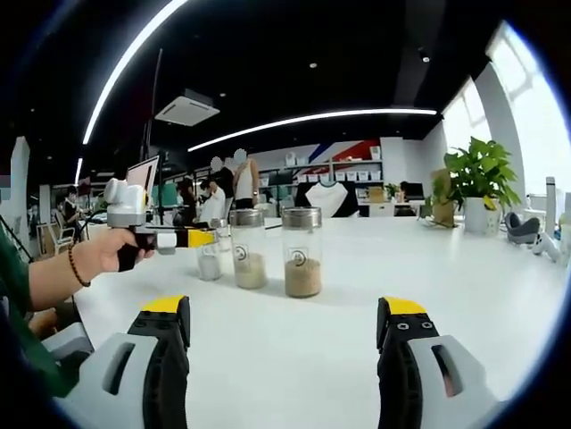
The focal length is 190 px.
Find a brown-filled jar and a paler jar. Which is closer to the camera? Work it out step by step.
Brown-filled jar: pixel (302, 253), depth ≈ 23.8 cm
Paler jar: pixel (250, 248), depth ≈ 27.2 cm
Depths: 23.8 < 27.2
Closer: brown-filled jar
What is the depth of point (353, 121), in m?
3.905
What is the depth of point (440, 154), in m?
2.928
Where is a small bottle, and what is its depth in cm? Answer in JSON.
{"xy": [209, 255], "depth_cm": 30.8}
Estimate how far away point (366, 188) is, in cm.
444.3
